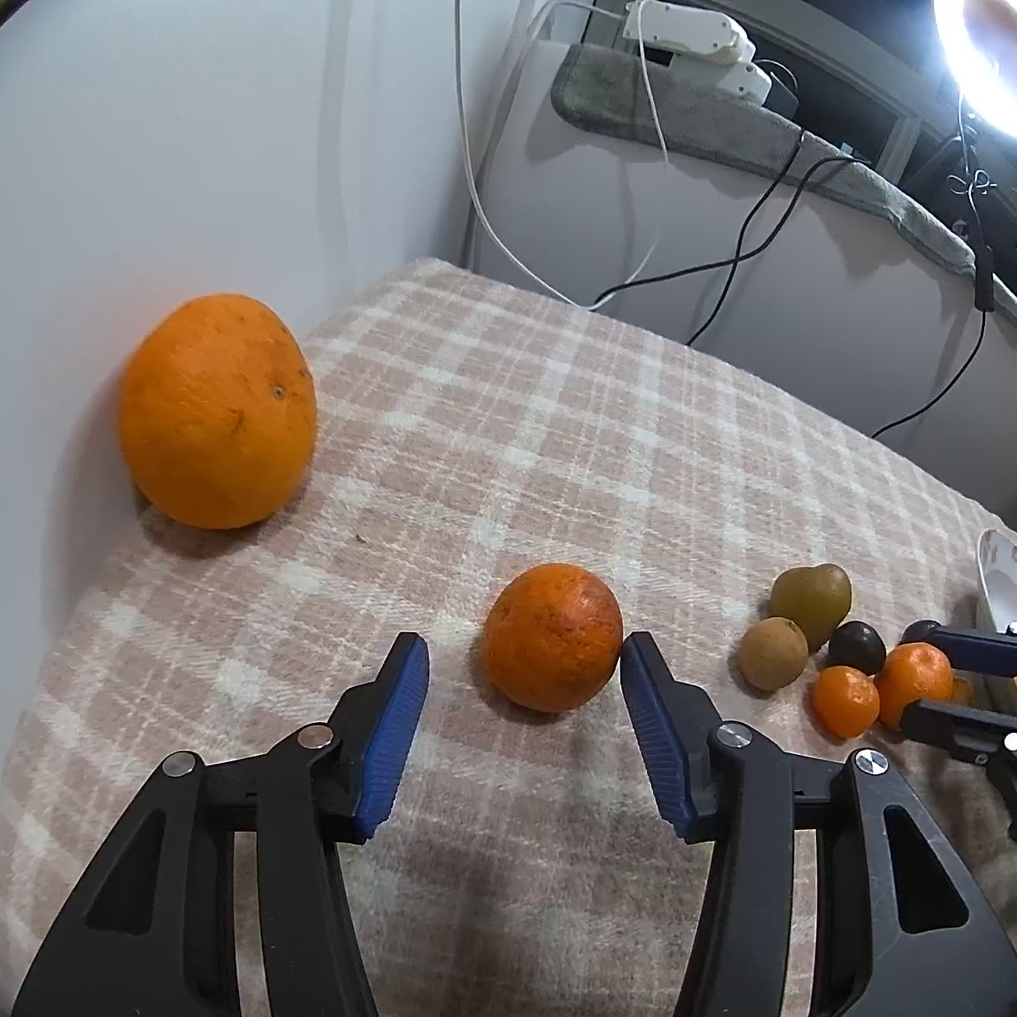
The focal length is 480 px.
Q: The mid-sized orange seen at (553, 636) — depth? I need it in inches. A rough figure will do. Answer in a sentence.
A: The depth is 4 inches.
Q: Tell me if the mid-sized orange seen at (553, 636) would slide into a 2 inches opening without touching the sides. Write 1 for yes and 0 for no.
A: 1
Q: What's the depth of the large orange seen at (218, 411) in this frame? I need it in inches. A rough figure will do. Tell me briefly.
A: Depth: 4 inches.
